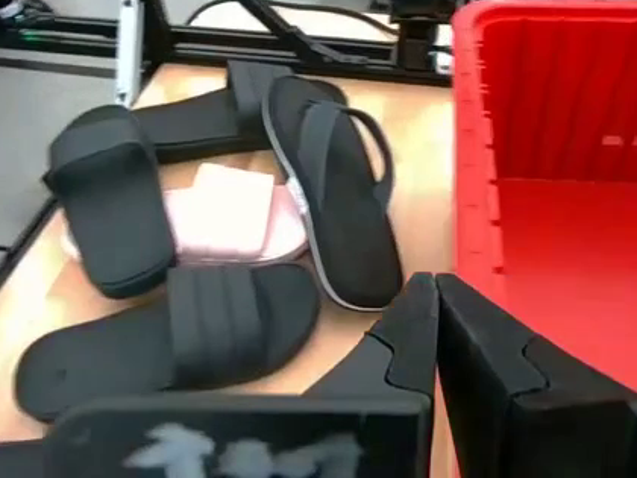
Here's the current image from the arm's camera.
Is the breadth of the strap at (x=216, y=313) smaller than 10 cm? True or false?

True

